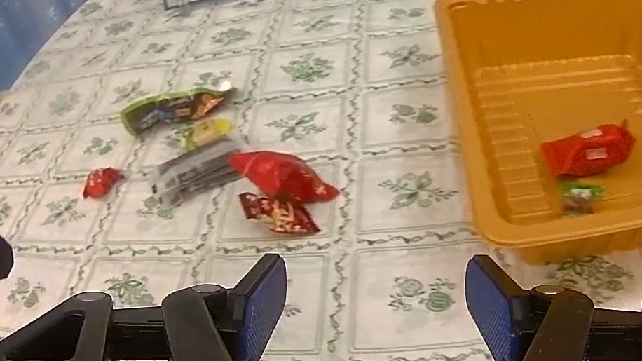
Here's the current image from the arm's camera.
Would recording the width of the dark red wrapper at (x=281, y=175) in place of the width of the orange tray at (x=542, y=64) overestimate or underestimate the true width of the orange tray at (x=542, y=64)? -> underestimate
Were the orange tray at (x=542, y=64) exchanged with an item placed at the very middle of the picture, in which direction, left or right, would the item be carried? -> right
